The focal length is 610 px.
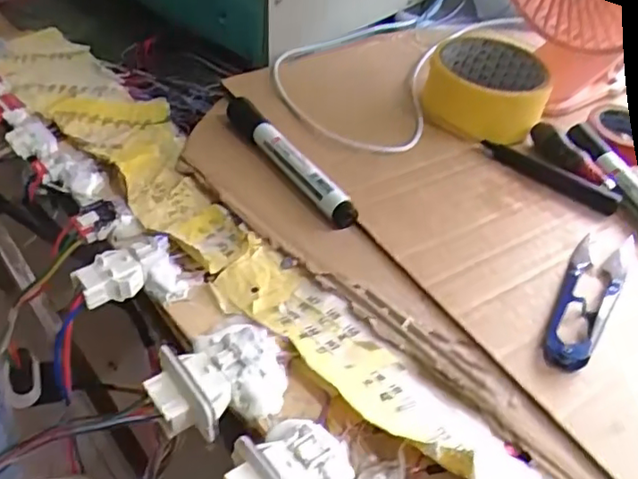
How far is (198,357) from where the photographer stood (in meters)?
0.275

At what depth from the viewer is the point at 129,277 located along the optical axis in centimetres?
30.8

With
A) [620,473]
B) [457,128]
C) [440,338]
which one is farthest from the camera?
[457,128]

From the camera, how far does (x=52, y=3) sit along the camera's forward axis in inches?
23.93

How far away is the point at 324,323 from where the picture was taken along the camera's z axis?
30.8 cm

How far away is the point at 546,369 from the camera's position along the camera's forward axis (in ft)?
0.976

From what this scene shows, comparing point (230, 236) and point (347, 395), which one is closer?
point (347, 395)

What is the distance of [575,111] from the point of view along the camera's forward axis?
19.10 inches

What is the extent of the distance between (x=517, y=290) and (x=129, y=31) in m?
0.489

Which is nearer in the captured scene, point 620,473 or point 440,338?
point 620,473

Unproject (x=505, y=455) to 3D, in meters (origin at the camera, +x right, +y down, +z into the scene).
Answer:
(0.081, 0.094, 0.264)

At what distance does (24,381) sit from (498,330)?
343 mm

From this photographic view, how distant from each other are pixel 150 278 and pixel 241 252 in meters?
0.050

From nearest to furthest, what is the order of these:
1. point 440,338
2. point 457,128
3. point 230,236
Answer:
point 440,338 < point 230,236 < point 457,128

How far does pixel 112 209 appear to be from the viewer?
351 mm

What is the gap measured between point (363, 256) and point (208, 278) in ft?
0.286

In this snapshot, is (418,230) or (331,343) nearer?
(331,343)

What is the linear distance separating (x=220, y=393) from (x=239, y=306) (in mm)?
65

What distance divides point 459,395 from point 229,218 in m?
0.161

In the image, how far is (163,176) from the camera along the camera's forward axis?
15.05 inches

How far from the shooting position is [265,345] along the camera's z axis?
0.280 m

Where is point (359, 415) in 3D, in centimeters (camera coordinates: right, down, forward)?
(1.8, 7.8, 27.0)

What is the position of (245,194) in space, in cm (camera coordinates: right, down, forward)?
(-4.5, -2.7, 36.7)
